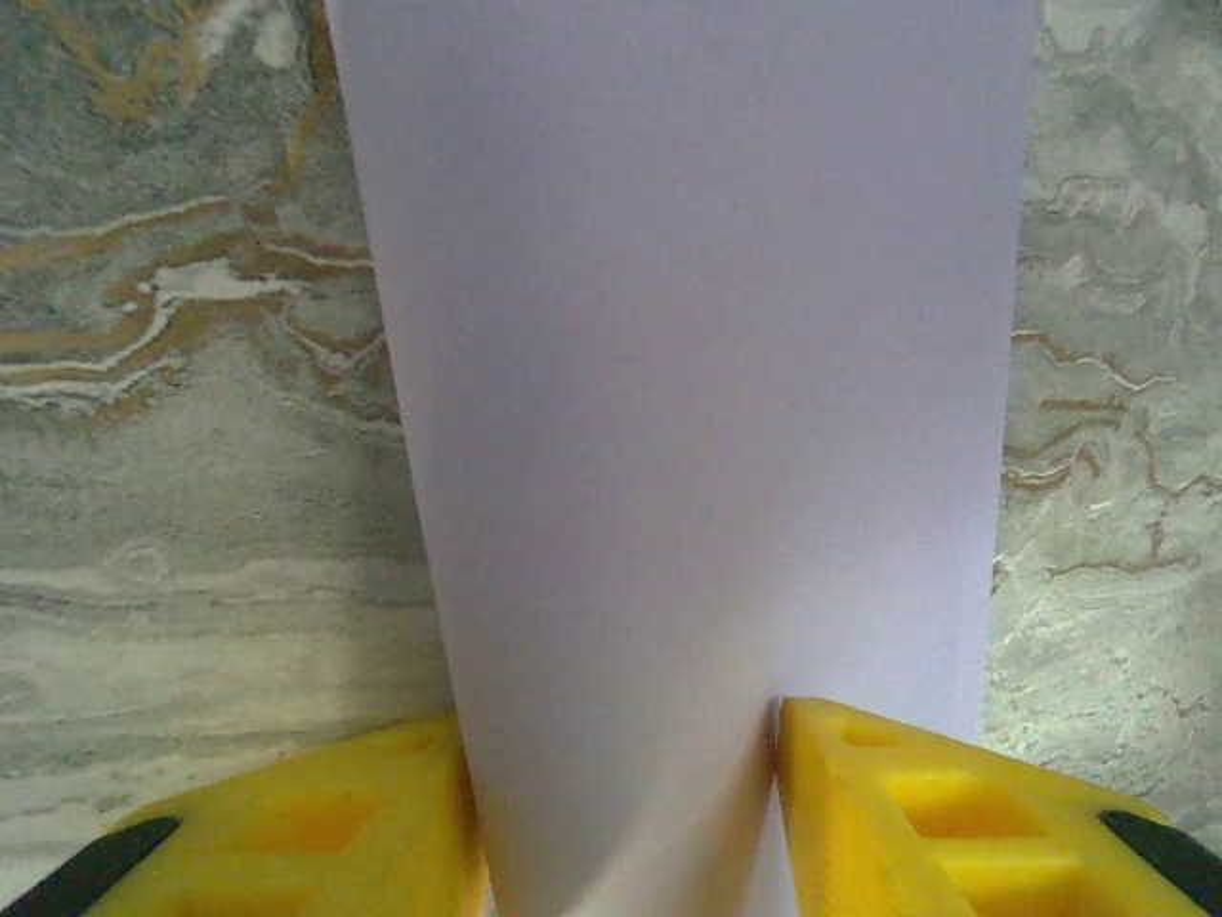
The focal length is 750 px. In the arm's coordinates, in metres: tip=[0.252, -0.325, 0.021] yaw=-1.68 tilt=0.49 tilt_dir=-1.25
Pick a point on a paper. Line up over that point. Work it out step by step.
Paper: pixel (697, 243)
Going straight down, the gripper lands at: (630, 741)
Offset right in the image: about 0.007 m
Offset up in the image: about 0.059 m
Image right, in the arm's axes = (cos(yaw), sin(yaw)) = (cos(-1.68), sin(-1.68)) = (-0.109, -0.994)
Image up, in the arm's axes = (-sin(yaw), cos(yaw)) = (0.994, -0.109)
Move = offset right * image right + offset up * image up = 0.007 * (-0.109, -0.994) + 0.059 * (0.994, -0.109) = (0.058, -0.013) m
Target = tip + move = (0.252, -0.325) + (0.058, -0.013) = (0.310, -0.338) m
Distance to move = sqrt(0.058^2 + (-0.013)^2) = 0.059 m
Lined up before the move (within 0.02 m)? 0.059 >= 0.02, so no
